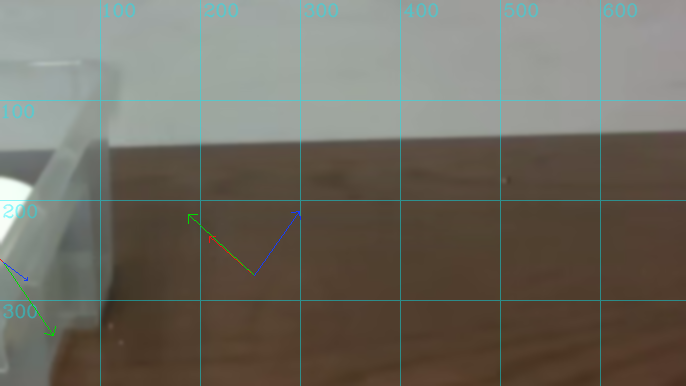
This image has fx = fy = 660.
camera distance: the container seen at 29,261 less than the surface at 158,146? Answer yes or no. yes
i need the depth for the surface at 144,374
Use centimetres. 33.5 cm
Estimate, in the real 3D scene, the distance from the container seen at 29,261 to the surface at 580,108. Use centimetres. 57.4 cm
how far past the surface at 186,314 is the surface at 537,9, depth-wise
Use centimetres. 22.7 cm
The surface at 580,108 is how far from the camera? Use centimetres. 66.4 cm
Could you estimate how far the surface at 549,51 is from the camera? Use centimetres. 63.3 cm
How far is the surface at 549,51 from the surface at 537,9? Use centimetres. 4.2 cm
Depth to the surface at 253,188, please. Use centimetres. 53.5 cm
